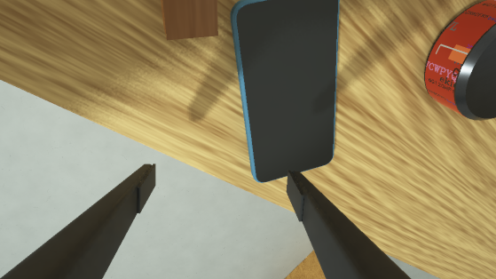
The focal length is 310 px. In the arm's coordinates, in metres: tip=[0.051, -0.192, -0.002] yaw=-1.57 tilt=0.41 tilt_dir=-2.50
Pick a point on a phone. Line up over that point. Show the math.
Phone: pixel (287, 77)
Going straight down, the gripper lands at: (204, 127)
Error right in the picture: about 0.054 m
Error up in the picture: about 0.038 m
Picture right, in the arm's axes = (cos(yaw), sin(yaw)) = (cos(-1.57), sin(-1.57)) = (0.001, -1.000)
Picture up, in the arm's axes = (-sin(yaw), cos(yaw)) = (1.000, 0.001)
Move = error right * picture right + error up * picture up = 0.054 * (0.001, -1.000) + 0.038 * (1.000, 0.001) = (0.038, -0.054) m
Target = tip + move = (0.051, -0.192) + (0.038, -0.054) = (0.089, -0.246) m
Length of the move = sqrt(0.038^2 + (-0.054)^2) = 0.066 m
Lined up already (within 0.02 m)? 0.066 >= 0.02, so no
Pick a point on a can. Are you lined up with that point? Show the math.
Can: pixel (494, 57)
Going straight down, the gripper lands at: (204, 127)
Error right in the picture: about 0.186 m
Error up in the picture: about 0.056 m
Picture right, in the arm's axes = (cos(yaw), sin(yaw)) = (cos(-1.57), sin(-1.57)) = (0.001, -1.000)
Picture up, in the arm's axes = (-sin(yaw), cos(yaw)) = (1.000, 0.001)
Move = error right * picture right + error up * picture up = 0.186 * (0.001, -1.000) + 0.056 * (1.000, 0.001) = (0.056, -0.186) m
Target = tip + move = (0.051, -0.192) + (0.056, -0.186) = (0.107, -0.378) m
Length of the move = sqrt(0.056^2 + (-0.186)^2) = 0.194 m
Lined up (within 0.02 m)? 0.194 >= 0.02, so no
